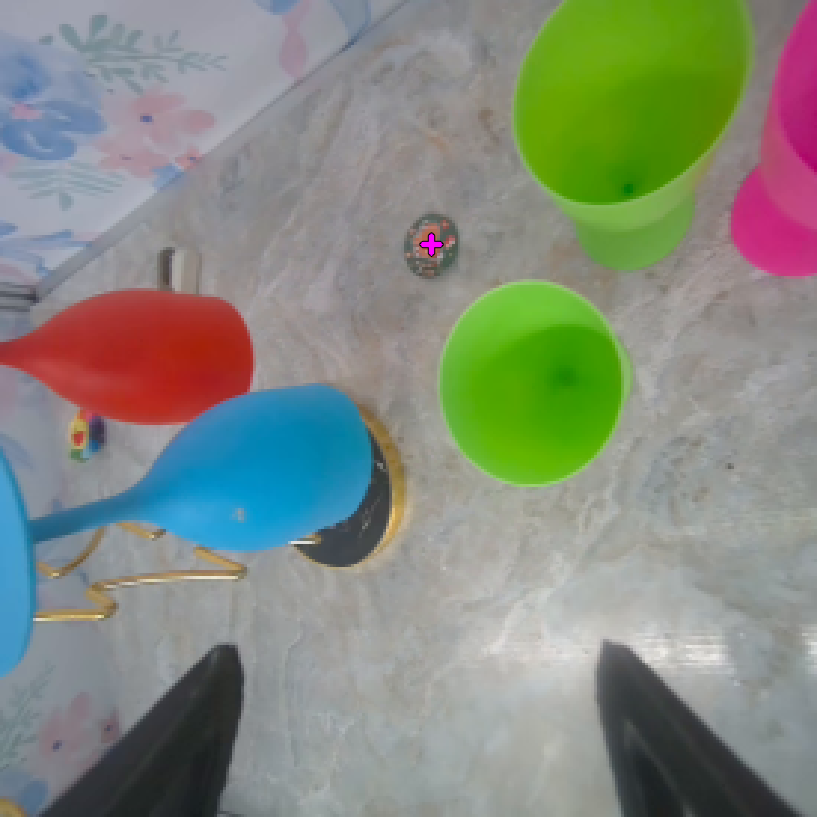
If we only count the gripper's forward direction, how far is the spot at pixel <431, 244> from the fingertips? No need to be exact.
Estimated 341 mm.
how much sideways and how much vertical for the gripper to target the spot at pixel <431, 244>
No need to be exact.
17 mm to the right and 30 mm up to line up with the spot at pixel <431, 244>.
